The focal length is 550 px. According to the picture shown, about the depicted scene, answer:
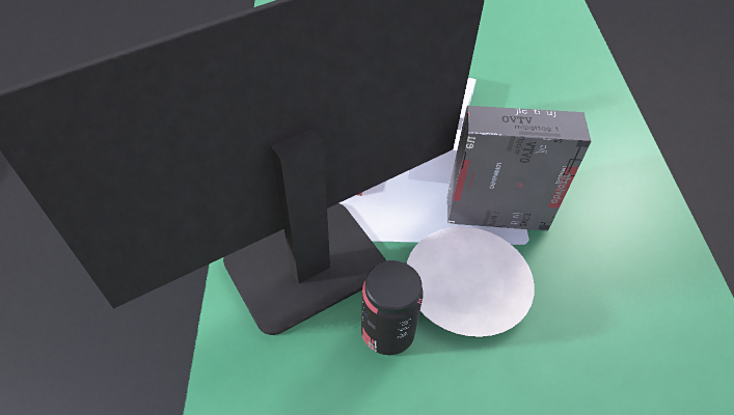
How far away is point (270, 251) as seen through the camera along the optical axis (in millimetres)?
853

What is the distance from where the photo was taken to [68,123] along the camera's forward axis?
464 mm

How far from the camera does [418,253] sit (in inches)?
33.58

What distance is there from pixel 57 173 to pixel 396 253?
51.3cm

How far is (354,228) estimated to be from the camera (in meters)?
0.89

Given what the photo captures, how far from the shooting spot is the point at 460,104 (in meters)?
0.78

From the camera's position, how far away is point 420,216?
91.7 centimetres

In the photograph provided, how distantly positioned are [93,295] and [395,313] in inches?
45.64

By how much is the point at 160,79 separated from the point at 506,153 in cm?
47.7

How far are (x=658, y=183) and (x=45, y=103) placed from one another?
94.1 cm

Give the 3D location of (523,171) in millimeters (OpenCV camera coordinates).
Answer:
(225, -51, 799)

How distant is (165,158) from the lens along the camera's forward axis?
1.802ft

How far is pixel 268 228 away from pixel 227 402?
0.775ft

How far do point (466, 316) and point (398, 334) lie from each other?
0.14 m

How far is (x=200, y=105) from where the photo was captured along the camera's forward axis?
0.53 meters

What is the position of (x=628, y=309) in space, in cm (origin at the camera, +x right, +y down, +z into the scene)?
(38.3, 15.0, 81.9)

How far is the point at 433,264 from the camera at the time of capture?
851 mm

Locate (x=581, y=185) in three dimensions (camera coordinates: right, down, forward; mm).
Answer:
(373, -38, 969)
